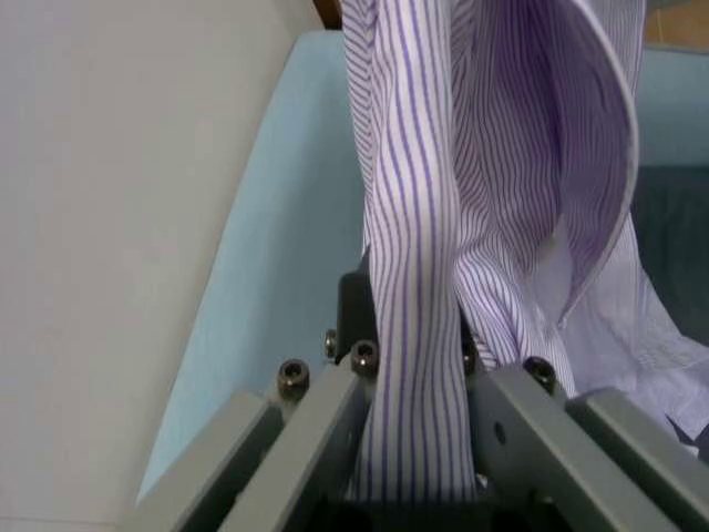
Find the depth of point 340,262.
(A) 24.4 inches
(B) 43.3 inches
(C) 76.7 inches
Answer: (A)
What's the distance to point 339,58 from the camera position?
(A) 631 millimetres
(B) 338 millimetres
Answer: (A)
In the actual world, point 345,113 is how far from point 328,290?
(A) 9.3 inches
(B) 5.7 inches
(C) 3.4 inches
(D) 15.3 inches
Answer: (A)
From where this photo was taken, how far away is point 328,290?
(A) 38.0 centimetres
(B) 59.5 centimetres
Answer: (B)
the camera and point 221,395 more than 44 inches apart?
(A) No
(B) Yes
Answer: (A)
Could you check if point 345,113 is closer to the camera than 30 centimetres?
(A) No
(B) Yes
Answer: (A)
